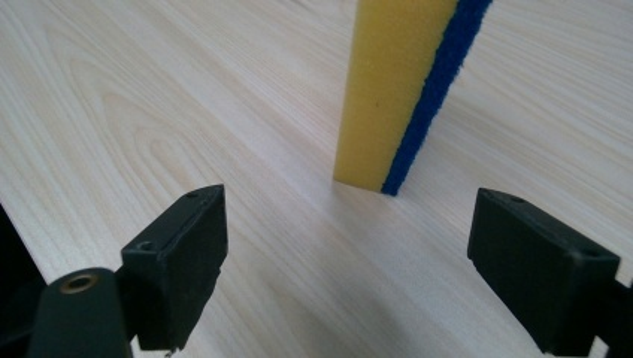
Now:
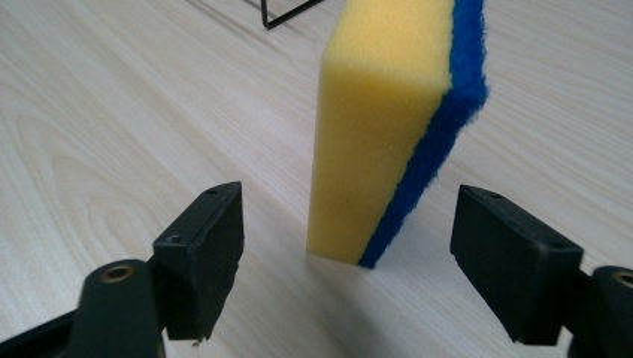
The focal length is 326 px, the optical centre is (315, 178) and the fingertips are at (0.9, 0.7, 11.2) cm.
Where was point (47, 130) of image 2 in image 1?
[96, 71]
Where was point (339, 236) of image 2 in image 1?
[363, 164]
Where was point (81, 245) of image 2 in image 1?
[130, 167]
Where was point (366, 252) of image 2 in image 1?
[390, 176]
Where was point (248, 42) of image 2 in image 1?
[279, 1]
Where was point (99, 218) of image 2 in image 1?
[144, 145]
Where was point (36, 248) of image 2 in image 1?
[92, 169]
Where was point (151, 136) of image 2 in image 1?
[189, 78]
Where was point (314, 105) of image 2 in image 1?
[341, 56]
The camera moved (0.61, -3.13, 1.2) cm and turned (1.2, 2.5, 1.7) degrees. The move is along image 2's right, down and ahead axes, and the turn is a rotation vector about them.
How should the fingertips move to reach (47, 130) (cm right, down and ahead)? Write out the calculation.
Same point in image 1: (96, 71)
Lens distortion: small
Corrected for the turn = (96, 71) rotated by (-1.2, -2.5, -1.7) degrees = (73, 82)
Disparity in y = 82 − 130 = -48 px
Pixels from centre = 82 − 178 = -96 px
Depth = (focal length × move down − pixels from centre × move ahead) ÷ disparity = (326 × (-3.13) − (-96) × 1.2) ÷ (-48) = (-1020.38 − (-115.2)) ÷ (-48) = -905.18 ÷ (-48) = 18.9 cm
Right of the camera ≈ -15.8 cm
Down from the camera ≈ -2.8 cm
From the fingertips = (right, down, depth) − fingertips = (-15.8, -2.8, 18.9) − (0.9, 0.7, 11.2) = (-16.7, -3.5, 7.7) cm
Would the fingertips close on that exact spot? no
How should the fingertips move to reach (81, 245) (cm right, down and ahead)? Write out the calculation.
Same point in image 1: (130, 167)
Lens distortion: small
Corrected for the turn = (130, 167) rotated by (-1.2, -2.5, -1.7) degrees = (111, 179)
Disparity in y = 179 − 245 = -66 px
Pixels from centre = 179 − 178 = 1 px
Depth = (focal length × move down − pixels from centre × move ahead) ÷ disparity = (326 × (-3.13) − 1 × 1.2) ÷ (-66) = (-1020.38 − 1.2) ÷ (-66) = -1021.58 ÷ (-66) = 15.5 cm
Right of the camera ≈ -11.3 cm
Down from the camera ≈ 3.2 cm
From the fingertips = (right, down, depth) − fingertips = (-11.3, 3.2, 15.5) − (0.9, 0.7, 11.2) = (-12.2, 2.5, 4.3) cm
Would the fingertips close on that exact spot? no
